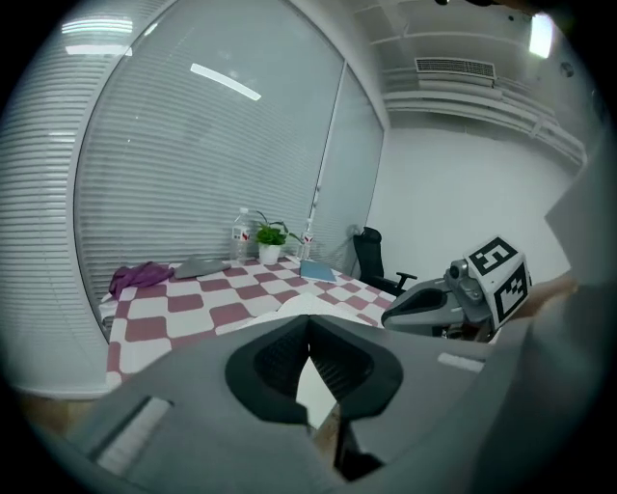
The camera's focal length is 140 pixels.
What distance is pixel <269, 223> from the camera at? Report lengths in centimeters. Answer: approx. 66.2 centimeters
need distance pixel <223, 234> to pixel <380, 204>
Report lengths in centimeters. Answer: approx. 175.9 centimeters
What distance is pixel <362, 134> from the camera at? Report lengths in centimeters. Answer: approx. 114.1 centimeters
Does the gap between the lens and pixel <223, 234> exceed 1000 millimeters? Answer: no
